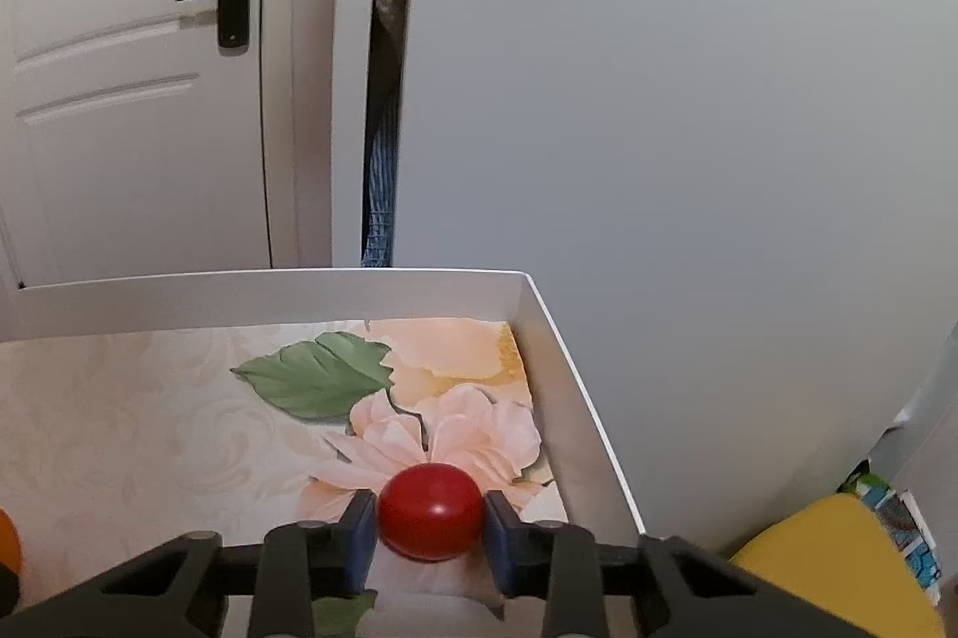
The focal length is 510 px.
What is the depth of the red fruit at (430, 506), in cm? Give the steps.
Physical span ≈ 3.0 cm
Endpoints: (430, 463), (430, 561)
Span in pixels = 561 − 463 = 98 px
Distance from the camera = focal length × physical span ÷ span in pixels = 510 × 3.0 ÷ 98 = 15.6 cm
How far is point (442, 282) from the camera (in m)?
0.227
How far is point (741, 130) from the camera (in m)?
0.250
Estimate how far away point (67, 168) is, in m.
0.876
